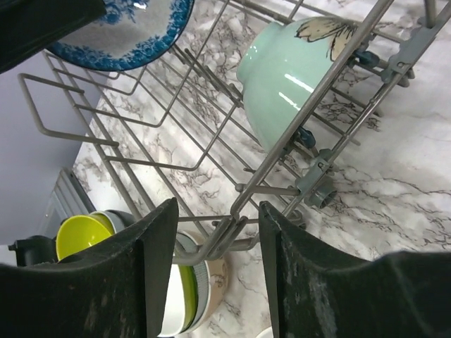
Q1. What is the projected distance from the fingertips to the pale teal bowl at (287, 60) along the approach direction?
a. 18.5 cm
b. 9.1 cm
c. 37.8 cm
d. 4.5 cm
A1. b

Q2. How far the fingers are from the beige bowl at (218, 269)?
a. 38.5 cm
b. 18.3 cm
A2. b

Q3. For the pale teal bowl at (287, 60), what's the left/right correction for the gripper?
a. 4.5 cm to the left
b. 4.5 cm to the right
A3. b

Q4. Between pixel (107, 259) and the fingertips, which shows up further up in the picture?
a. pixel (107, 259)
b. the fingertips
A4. b

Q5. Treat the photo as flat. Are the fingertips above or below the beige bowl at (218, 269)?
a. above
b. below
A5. a

